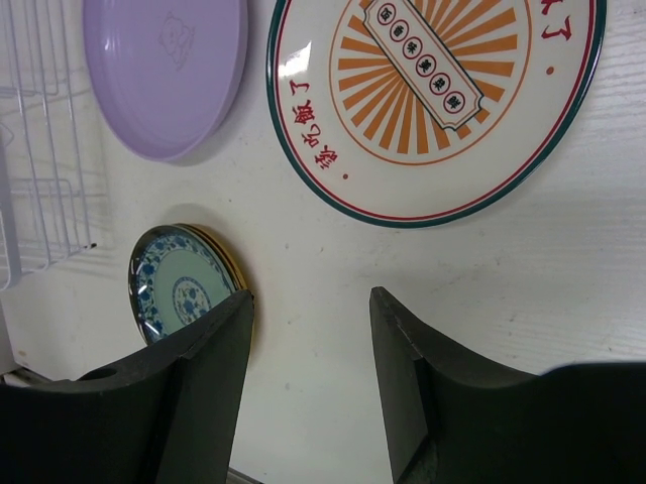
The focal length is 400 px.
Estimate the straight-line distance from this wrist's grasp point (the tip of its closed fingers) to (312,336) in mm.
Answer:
171

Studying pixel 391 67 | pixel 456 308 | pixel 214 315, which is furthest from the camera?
pixel 456 308

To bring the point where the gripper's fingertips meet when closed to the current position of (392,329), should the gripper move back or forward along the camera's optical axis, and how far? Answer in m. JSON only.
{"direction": "back", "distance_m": 0.049}

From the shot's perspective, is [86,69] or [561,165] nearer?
[561,165]

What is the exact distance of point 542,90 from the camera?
0.181m

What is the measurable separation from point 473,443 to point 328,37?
9.37 inches

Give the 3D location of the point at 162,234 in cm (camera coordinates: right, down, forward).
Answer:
(-14.5, -0.9, 35.5)

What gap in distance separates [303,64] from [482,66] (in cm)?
10.7

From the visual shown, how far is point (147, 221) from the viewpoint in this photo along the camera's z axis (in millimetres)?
400

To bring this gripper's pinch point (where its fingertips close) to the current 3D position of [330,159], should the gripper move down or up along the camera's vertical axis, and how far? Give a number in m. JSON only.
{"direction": "up", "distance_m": 0.072}

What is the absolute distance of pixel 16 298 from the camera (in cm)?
64.5

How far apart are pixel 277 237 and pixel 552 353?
0.199 meters

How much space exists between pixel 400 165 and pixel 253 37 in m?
0.152

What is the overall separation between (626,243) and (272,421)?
30.3 centimetres

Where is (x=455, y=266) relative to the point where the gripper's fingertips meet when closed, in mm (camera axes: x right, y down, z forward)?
(84, -6, 90)

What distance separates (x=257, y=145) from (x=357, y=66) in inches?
4.11

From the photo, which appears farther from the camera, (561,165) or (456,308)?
(456,308)

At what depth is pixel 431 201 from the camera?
0.217m

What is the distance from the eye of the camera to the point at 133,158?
1.289 feet

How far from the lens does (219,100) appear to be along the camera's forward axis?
1.032ft

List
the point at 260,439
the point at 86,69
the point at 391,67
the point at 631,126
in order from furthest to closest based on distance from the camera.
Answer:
1. the point at 86,69
2. the point at 260,439
3. the point at 391,67
4. the point at 631,126

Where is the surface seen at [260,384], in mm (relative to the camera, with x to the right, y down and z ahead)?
(-57, 125, 356)

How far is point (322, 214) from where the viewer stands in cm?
28.4

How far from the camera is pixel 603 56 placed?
181 mm

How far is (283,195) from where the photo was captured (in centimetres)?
29.9

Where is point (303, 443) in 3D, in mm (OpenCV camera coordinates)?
(-19, 171, 342)
